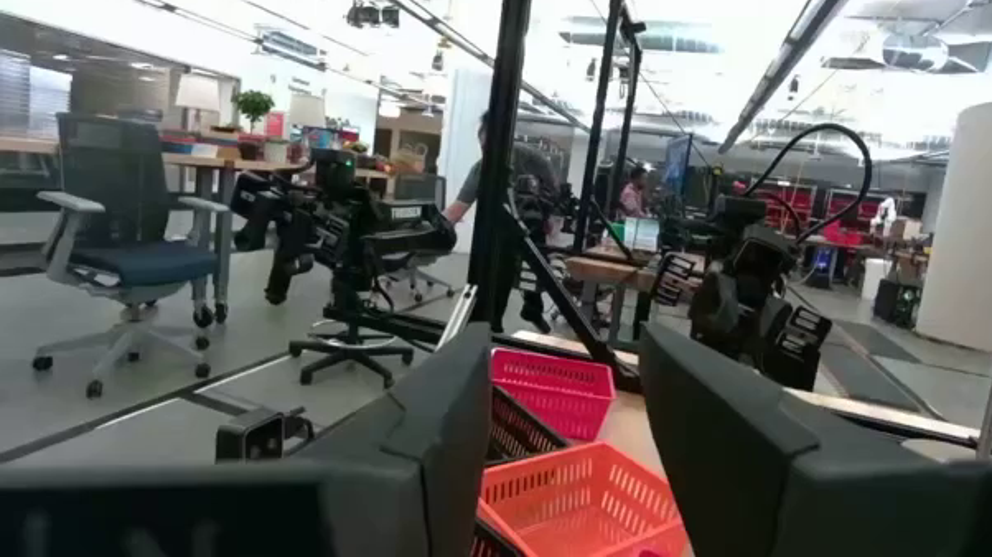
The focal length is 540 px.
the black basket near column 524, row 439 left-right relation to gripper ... left
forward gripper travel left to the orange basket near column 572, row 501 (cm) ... 25.6
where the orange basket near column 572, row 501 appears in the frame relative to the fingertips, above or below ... below
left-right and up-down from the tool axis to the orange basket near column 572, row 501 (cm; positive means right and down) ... (2.8, 29.3)
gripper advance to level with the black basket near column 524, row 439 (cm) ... 32.2
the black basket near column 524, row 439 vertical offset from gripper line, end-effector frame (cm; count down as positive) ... 28.2
